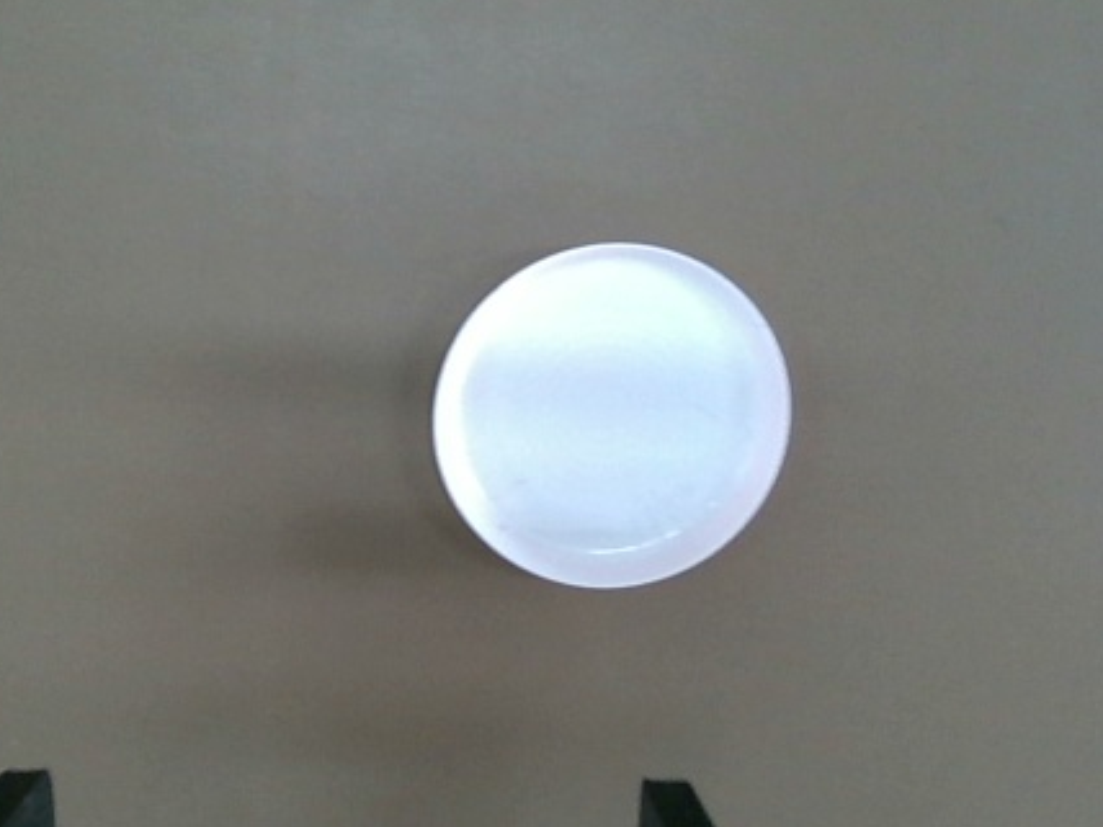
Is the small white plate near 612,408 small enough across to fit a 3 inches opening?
no
